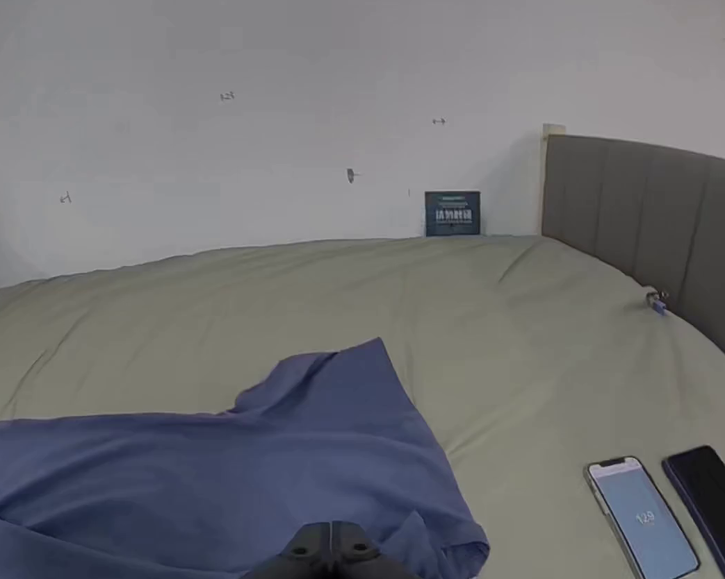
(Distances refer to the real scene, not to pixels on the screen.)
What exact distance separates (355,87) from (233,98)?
355 millimetres

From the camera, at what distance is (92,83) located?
988mm

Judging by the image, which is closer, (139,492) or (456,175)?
(139,492)

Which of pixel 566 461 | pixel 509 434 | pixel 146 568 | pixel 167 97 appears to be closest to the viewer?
pixel 146 568

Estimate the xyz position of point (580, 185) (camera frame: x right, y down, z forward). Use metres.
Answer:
(0.544, -0.279, 0.892)

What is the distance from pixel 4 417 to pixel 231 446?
402mm

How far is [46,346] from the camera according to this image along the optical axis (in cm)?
60.4

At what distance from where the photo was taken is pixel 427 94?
3.598 feet

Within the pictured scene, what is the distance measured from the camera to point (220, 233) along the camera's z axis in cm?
120.7

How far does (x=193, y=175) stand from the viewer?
113.6 centimetres

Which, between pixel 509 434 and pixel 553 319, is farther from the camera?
pixel 553 319

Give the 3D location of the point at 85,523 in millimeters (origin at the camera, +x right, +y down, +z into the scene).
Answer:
(-254, 204, 253)

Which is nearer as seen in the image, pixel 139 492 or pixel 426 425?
pixel 139 492

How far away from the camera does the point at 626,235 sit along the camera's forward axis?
71.1 cm

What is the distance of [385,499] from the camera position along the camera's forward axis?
0.29 meters

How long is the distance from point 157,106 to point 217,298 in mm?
749

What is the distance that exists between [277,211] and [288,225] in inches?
2.32

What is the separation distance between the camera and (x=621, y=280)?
25.97 inches

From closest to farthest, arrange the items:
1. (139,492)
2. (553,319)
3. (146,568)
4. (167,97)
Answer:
(146,568) < (139,492) < (553,319) < (167,97)

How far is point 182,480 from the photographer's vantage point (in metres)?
0.32

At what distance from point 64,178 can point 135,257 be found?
0.40 meters

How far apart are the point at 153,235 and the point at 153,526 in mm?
1127

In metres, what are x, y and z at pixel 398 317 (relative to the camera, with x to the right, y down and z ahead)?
(0.058, 0.044, 0.625)
